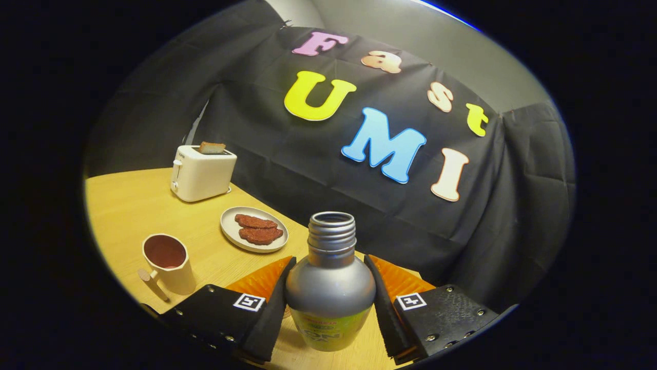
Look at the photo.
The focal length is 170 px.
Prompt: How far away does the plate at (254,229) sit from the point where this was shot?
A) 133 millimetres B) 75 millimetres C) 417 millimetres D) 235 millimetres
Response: C

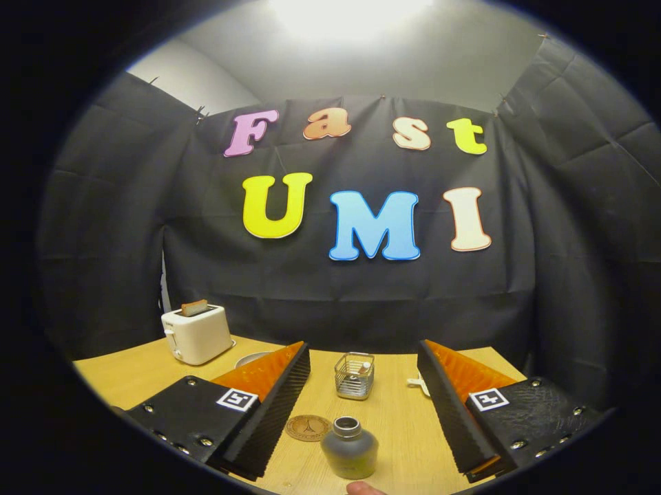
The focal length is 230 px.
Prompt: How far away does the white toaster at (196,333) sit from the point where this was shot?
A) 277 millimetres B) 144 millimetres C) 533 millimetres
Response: C

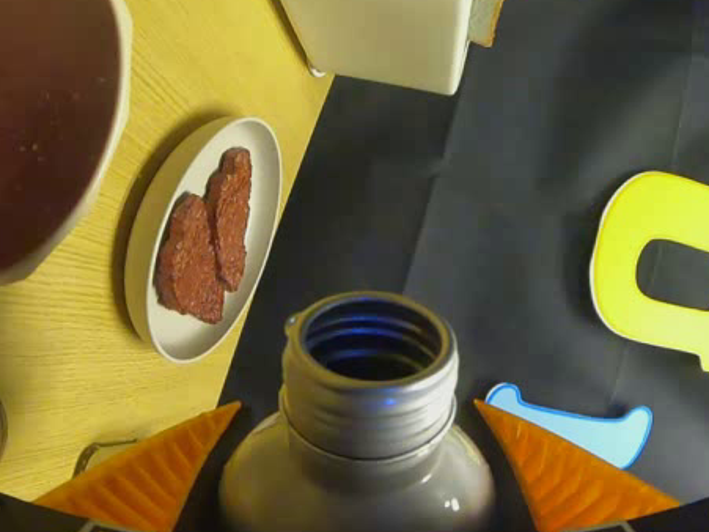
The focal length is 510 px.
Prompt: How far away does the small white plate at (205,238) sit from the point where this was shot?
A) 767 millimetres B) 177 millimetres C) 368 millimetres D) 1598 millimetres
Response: C

